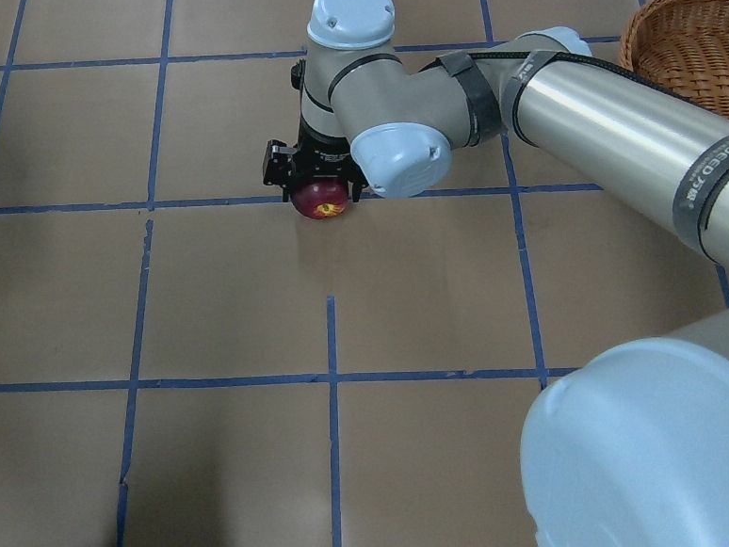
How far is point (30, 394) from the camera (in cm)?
79.8
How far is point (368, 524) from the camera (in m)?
0.715
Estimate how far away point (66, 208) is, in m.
0.901
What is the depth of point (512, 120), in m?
0.549
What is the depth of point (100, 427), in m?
0.775
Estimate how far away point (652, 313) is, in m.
0.799
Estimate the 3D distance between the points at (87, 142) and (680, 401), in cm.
86.7
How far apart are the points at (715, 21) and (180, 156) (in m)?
0.776
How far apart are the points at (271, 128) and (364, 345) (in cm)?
33.6
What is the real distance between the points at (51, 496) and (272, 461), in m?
0.254
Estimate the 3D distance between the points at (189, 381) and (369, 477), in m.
0.238
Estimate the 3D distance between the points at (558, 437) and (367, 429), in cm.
54.7
